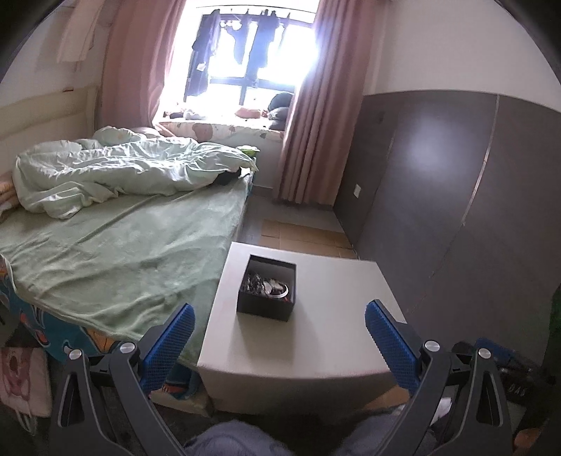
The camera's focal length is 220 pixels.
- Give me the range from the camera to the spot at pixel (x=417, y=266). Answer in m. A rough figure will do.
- ~0.83 meters
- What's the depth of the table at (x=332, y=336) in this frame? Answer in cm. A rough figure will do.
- ~38 centimeters
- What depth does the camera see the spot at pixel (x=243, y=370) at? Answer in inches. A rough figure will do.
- ~11 inches
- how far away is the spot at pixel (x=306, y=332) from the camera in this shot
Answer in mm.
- ~383 millimeters
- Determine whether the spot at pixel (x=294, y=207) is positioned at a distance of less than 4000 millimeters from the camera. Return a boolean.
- true
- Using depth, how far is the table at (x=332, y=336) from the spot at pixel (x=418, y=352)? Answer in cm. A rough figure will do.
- ~35 centimeters
